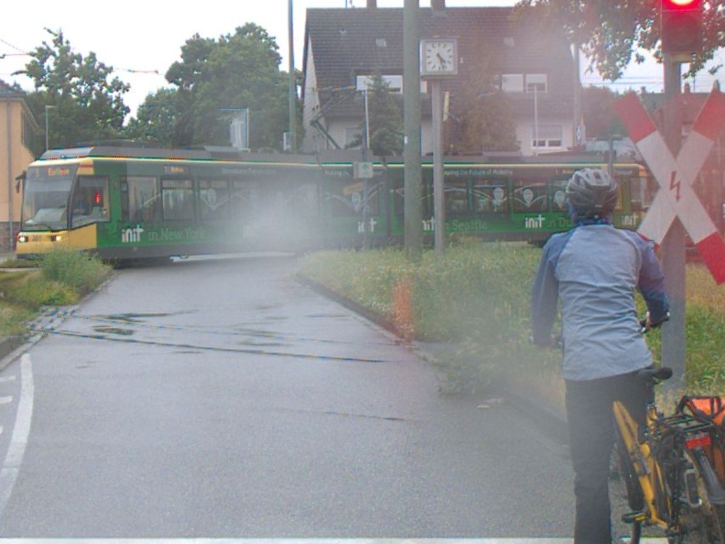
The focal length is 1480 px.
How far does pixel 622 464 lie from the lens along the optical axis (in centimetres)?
628

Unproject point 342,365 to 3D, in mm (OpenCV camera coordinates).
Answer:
(-189, 836, 13930)

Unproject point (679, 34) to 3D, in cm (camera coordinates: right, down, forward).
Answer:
(797, -570, 3759)

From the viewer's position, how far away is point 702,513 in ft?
20.3

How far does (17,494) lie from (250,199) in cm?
3837

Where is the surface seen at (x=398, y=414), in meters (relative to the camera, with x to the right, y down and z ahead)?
(0.26, 1.00, 10.95)

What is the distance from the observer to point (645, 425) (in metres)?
6.26

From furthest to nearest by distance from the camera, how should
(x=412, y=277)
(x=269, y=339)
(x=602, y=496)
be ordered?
(x=412, y=277), (x=269, y=339), (x=602, y=496)

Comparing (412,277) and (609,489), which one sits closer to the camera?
(609,489)

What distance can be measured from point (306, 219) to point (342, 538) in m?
42.4

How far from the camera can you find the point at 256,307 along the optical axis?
23372 millimetres

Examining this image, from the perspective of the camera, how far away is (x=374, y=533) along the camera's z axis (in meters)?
7.14

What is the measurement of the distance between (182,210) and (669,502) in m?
38.3

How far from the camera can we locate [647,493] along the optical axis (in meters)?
5.96

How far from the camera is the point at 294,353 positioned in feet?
51.5

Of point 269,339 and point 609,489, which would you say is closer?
point 609,489

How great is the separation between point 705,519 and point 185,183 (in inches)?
1521

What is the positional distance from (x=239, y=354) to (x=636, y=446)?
966 centimetres

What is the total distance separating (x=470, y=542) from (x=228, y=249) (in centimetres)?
3896

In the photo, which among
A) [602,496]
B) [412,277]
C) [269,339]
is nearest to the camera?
[602,496]

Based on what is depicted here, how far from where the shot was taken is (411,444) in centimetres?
961

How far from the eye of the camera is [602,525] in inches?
239
